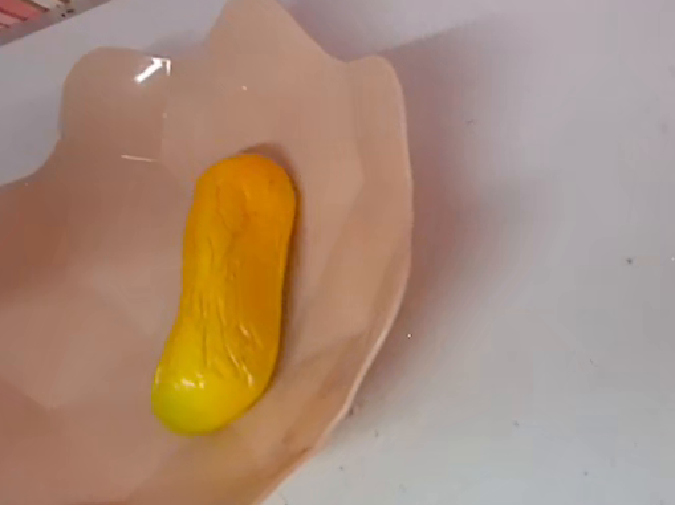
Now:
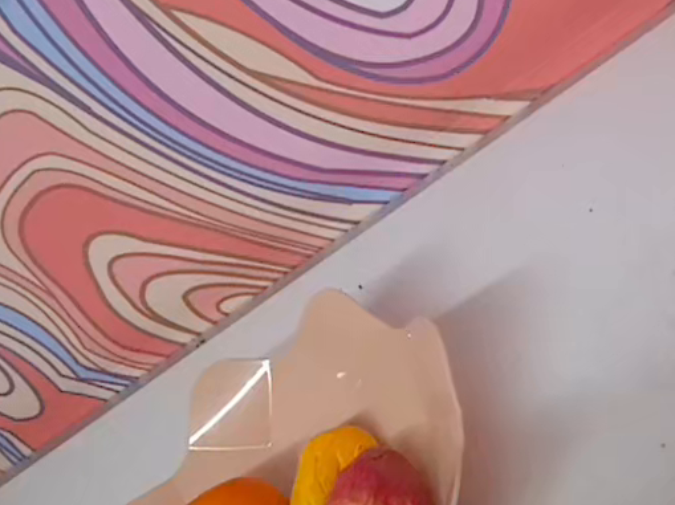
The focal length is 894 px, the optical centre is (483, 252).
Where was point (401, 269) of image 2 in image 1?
out of view
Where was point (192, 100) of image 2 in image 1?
out of view
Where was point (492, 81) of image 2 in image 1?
out of view
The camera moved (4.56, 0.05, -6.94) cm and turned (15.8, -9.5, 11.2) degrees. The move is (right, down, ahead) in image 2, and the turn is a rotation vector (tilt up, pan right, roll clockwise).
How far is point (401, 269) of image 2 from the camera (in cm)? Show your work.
Same point in image 1: out of view, so can't triangulate
Depth by eye ≈ 60.2 cm
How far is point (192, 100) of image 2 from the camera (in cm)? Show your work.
Same point in image 1: out of view, so can't triangulate
Depth by eye ≈ 62.2 cm
